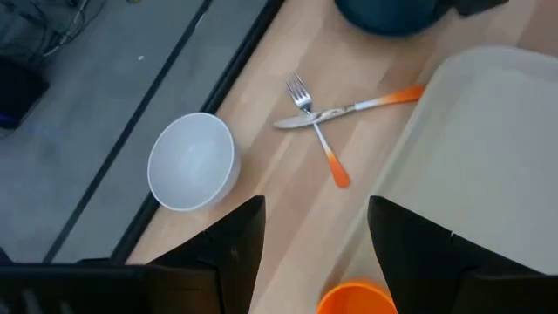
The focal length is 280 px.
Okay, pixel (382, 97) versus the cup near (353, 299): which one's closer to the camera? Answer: cup near (353, 299)
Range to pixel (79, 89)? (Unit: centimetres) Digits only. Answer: 219.3
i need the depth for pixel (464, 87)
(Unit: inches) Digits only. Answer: 15.3
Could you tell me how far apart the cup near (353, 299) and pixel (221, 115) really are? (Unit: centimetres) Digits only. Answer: 36.4
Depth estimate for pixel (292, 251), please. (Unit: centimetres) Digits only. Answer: 40.4
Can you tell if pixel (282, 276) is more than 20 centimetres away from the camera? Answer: yes
